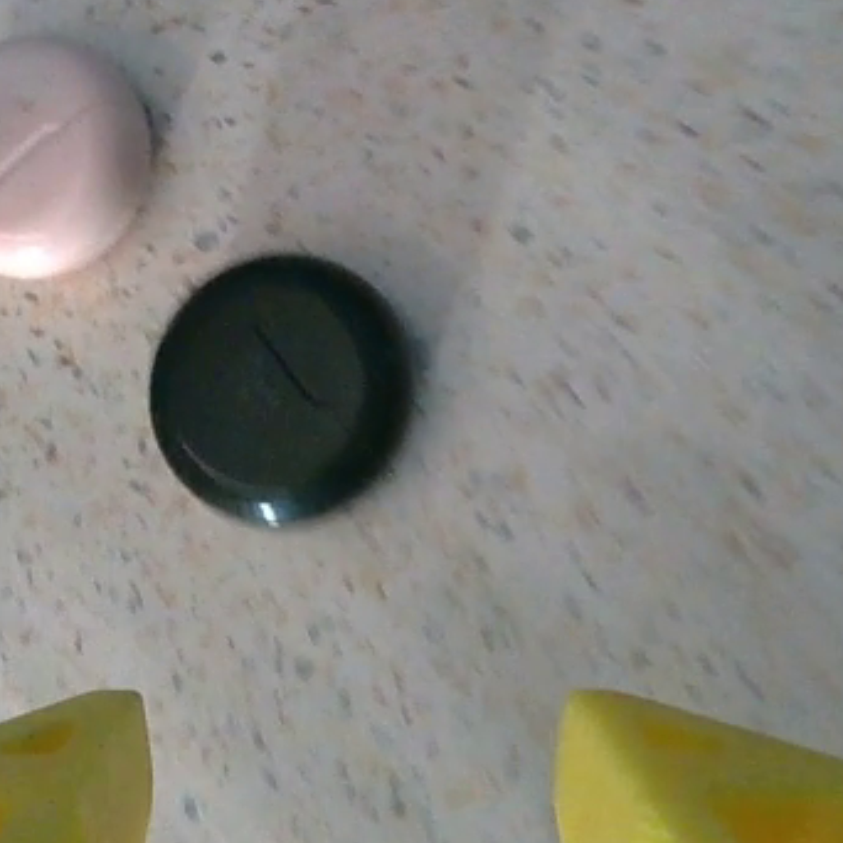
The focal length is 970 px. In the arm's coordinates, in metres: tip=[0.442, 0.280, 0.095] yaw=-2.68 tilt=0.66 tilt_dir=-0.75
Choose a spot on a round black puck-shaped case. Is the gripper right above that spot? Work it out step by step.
Round black puck-shaped case: pixel (279, 388)
Where the gripper would land: (471, 639)
Error right in the image ≈ -0.031 m
Error up in the image ≈ 0.044 m
Image right, in the arm's axes = (cos(yaw), sin(yaw)) = (cos(-2.68), sin(-2.68)) = (-0.895, -0.445)
Image up, in the arm's axes = (-sin(yaw), cos(yaw)) = (0.445, -0.895)
Move = error right × image right + error up × image up = -0.031 × (-0.895, -0.445) + 0.044 × (0.445, -0.895) = (0.047, -0.026) m
Goal = tip + move = (0.442, 0.280) + (0.047, -0.026) = (0.489, 0.254) m
Distance to move = √(0.047² + (-0.026)²) = 0.054 m
Lined up (within 0.02 m)? 0.054 ≥ 0.02, so no
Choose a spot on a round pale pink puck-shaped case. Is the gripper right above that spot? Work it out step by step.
Round pale pink puck-shaped case: pixel (33, 154)
Where the gripper would land: (471, 639)
Error right in the image ≈ -0.078 m
Error up in the image ≈ 0.092 m
Image right, in the arm's axes = (cos(yaw), sin(yaw)) = (cos(-2.68), sin(-2.68)) = (-0.895, -0.445)
Image up, in the arm's axes = (-sin(yaw), cos(yaw)) = (0.445, -0.895)
Move = error right × image right + error up × image up = -0.078 × (-0.895, -0.445) + 0.092 × (0.445, -0.895) = (0.111, -0.048) m
Goal = tip + move = (0.442, 0.280) + (0.111, -0.048) = (0.553, 0.232) m
Distance to move = √(0.111² + (-0.048)²) = 0.121 m
Lined up (within 0.02 m)? 0.121 ≥ 0.02, so no
